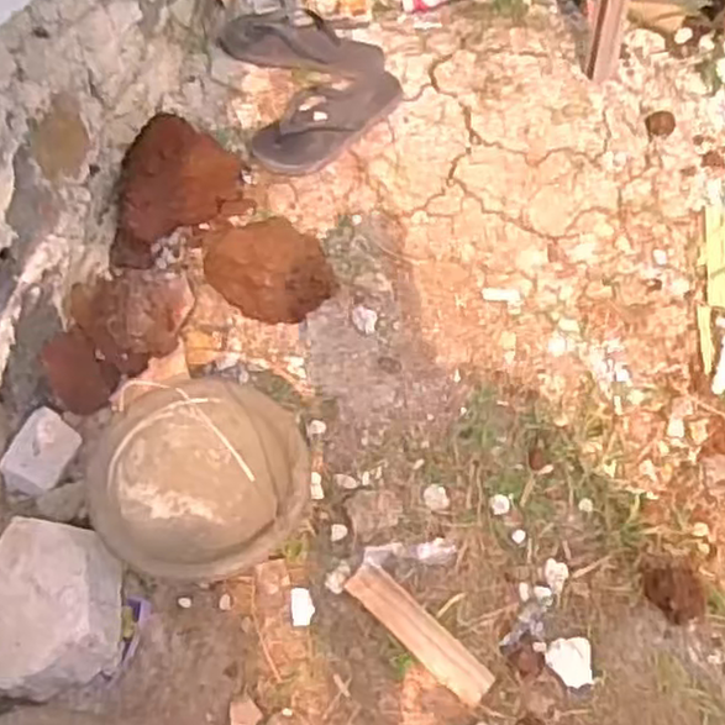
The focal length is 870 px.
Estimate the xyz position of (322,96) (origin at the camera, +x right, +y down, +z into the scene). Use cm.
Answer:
(-6.3, -42.6, 141.9)

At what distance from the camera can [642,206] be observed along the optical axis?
137.2 cm

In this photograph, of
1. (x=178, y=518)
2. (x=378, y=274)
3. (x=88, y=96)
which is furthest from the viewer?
(x=378, y=274)

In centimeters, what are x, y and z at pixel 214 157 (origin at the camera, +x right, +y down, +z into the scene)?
(-21.7, -30.0, 128.9)

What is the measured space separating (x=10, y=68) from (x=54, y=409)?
0.444 m

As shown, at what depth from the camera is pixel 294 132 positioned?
1394mm

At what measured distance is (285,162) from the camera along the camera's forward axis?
138.5cm

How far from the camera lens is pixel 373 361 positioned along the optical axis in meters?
1.277

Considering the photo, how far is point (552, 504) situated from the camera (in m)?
1.182

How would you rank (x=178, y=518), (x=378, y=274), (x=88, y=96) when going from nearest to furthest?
1. (x=178, y=518)
2. (x=88, y=96)
3. (x=378, y=274)

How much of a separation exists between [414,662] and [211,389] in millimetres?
425

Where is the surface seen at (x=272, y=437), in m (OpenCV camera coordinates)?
(-0.111, 0.093, 1.073)

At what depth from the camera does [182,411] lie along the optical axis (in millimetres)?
1072

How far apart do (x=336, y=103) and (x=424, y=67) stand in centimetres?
17.5

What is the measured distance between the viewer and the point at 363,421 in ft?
4.038

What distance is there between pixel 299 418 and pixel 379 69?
2.092 ft

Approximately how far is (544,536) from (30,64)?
882 mm

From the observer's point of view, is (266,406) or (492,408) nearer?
(266,406)

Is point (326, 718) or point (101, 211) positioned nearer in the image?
point (326, 718)

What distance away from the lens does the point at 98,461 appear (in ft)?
3.435

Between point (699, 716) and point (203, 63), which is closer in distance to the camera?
point (699, 716)

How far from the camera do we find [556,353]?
1285 millimetres

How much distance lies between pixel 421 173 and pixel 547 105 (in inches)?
9.73
